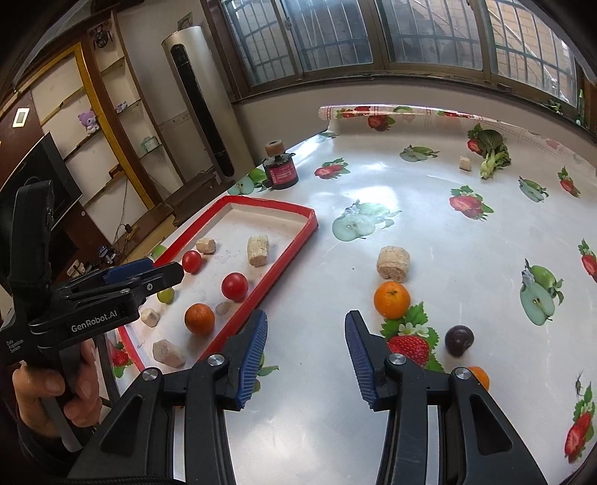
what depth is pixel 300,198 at Maybe 39.0 cm.
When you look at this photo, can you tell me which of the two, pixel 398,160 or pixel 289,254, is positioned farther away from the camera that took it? It's pixel 398,160.
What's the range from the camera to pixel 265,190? Pixel 265,190 sits about 44.4 cm away.
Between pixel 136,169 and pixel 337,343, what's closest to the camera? Should be pixel 337,343.
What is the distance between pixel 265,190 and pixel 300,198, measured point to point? roughly 9.4 cm
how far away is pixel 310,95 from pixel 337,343 Close to 162.4 cm.
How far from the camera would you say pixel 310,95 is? I'd say 130.3 cm.
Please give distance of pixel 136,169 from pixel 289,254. I'd say 198.7 cm.
